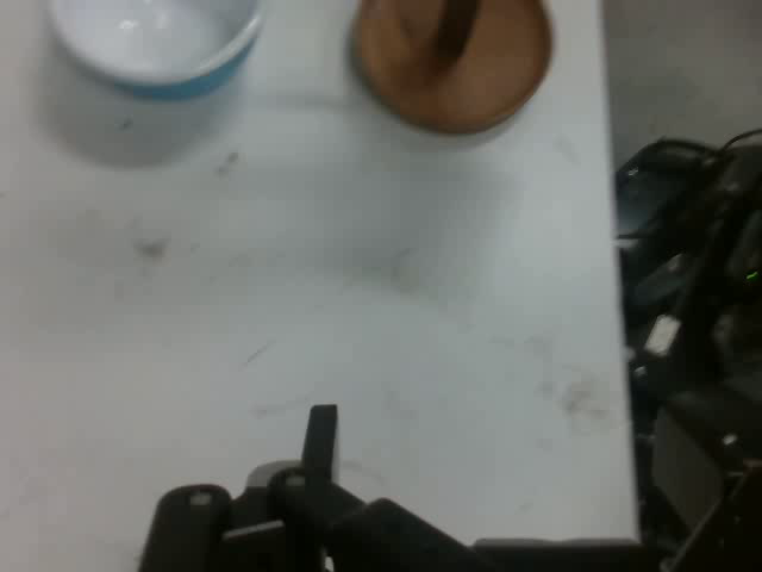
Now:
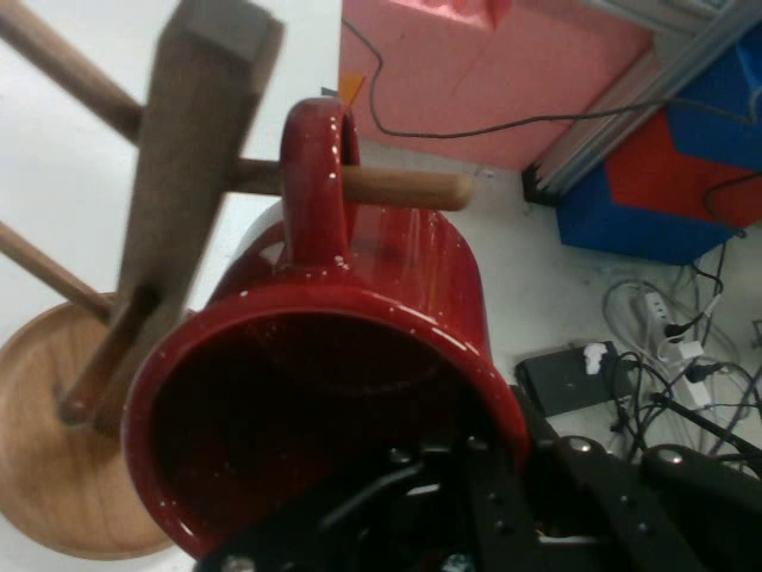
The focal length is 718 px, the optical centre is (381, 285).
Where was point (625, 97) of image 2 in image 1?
out of view
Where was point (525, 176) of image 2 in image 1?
out of view
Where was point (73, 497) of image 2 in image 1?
[426, 94]
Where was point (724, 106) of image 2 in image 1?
out of view
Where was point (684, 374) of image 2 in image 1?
out of view
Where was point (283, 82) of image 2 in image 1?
out of view
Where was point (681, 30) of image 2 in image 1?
out of view
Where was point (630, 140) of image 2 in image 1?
out of view
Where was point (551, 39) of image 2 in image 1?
out of view
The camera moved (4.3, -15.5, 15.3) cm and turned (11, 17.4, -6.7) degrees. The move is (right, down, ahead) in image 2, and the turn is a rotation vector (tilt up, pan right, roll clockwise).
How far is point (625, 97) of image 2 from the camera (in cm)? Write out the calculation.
In image 1: out of view, so can't triangulate
Estimated depth ≈ 118.4 cm
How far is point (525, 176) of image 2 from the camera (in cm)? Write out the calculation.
In image 1: out of view, so can't triangulate
Estimated depth ≈ 143.2 cm
